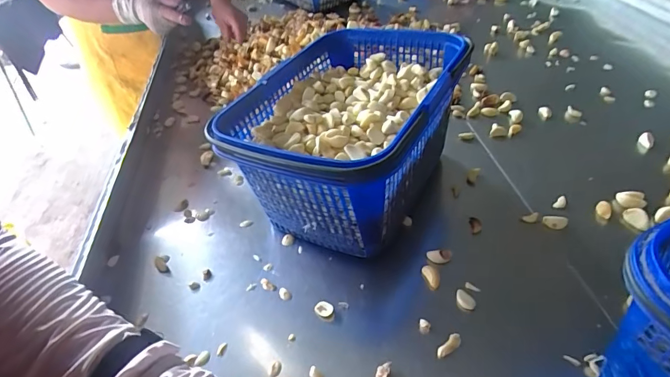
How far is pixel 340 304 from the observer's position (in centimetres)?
47.3

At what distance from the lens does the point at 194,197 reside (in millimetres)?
648

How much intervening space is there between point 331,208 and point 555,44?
723mm

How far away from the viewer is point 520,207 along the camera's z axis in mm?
558

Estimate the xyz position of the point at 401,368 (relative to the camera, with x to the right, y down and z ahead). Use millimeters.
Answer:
(66, 181, 412)

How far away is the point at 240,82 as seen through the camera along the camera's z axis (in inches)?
33.29

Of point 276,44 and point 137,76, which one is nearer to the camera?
point 276,44

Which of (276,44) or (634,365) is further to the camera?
(276,44)

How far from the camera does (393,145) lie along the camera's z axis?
0.38 metres

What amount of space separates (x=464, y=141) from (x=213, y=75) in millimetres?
585

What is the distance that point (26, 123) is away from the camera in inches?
88.09

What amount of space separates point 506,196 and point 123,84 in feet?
3.42

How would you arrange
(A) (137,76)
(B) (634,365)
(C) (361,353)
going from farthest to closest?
(A) (137,76) > (C) (361,353) > (B) (634,365)

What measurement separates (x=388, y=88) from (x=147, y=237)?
404 mm

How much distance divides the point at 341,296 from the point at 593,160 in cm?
43.8

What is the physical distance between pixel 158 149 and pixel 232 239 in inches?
13.09

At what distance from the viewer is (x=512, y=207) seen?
0.56m

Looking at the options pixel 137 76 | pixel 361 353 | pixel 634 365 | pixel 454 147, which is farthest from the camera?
pixel 137 76

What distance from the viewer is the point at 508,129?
2.251ft

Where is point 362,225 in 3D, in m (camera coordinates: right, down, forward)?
(0.030, 0.041, 0.458)

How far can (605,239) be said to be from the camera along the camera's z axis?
51.1 cm

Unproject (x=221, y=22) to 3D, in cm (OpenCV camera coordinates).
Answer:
(-27.4, -40.1, 97.6)

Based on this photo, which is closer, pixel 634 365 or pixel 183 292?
pixel 634 365
